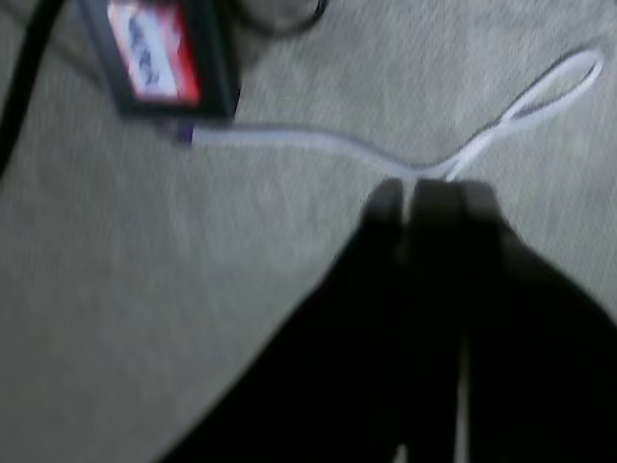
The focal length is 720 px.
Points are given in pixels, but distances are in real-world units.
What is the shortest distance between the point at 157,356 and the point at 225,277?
216 mm

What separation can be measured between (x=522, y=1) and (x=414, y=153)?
8.04 inches

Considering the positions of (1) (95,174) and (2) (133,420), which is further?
(2) (133,420)

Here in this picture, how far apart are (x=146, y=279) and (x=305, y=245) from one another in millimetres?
220

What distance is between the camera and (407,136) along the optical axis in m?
0.79

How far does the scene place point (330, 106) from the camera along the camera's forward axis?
2.536 feet

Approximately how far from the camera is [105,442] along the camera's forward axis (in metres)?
1.30

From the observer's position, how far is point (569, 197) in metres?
0.83

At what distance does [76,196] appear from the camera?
35.31 inches

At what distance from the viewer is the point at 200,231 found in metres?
0.92

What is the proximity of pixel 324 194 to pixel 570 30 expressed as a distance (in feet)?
1.09

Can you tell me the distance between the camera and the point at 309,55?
2.420 feet

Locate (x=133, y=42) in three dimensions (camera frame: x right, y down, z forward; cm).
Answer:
(-13.9, -15.4, 64.8)

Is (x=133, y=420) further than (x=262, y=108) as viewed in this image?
Yes

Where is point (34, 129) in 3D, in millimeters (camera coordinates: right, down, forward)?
(-281, -103, 837)

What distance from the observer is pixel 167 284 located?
0.99 meters

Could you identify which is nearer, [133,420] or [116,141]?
[116,141]

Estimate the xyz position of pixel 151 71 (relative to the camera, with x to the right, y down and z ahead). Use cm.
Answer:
(-12.8, -13.5, 66.7)

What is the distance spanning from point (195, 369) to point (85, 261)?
0.25 m

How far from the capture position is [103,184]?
88.0 cm

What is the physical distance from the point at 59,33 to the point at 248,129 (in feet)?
0.63
